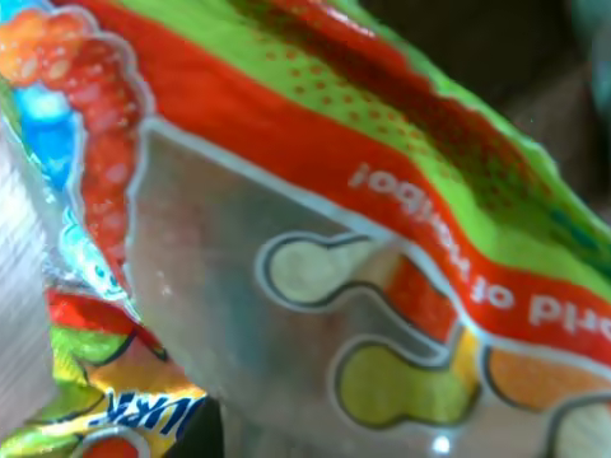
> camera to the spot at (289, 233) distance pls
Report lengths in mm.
~71 millimeters
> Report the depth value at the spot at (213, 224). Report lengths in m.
~0.07 meters
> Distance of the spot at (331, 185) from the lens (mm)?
~75 millimeters
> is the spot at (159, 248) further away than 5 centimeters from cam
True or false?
true
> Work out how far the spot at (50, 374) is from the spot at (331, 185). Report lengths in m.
~0.10 meters
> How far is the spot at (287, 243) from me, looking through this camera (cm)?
~7 centimeters
